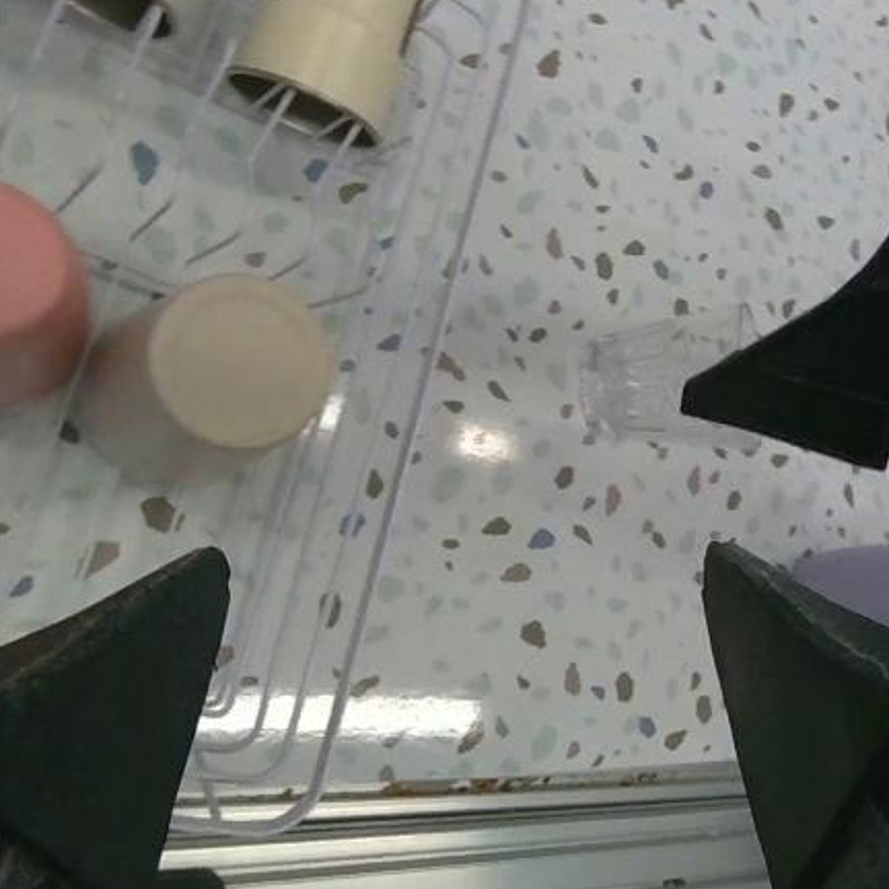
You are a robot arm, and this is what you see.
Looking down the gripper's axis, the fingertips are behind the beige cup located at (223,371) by 0.107 m.
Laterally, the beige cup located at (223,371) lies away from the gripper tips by 0.085 m to the left.
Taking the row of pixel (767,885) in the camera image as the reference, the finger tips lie above it.
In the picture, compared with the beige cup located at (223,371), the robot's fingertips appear lower.
